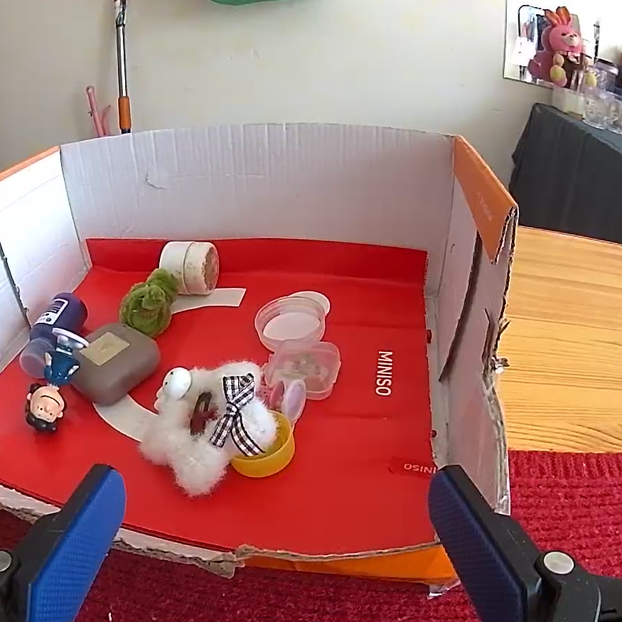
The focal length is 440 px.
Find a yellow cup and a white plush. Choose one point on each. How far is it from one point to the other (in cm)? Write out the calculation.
Yellow cup: at (271, 462), depth ≈ 17.5 cm
White plush: at (196, 462), depth ≈ 16.8 cm
Difference across the image ≈ 2.9 cm
Depth difference = 17.5 − 16.8 = 0.7 cm
Total distance = √(difference across the image² + depth difference²) = √(2.9² + 0.7²) = 3.0 cm
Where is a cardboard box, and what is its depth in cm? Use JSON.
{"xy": [82, 218], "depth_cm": 30.6}
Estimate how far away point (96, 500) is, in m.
0.091
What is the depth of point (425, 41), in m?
0.887
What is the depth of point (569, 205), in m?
0.786
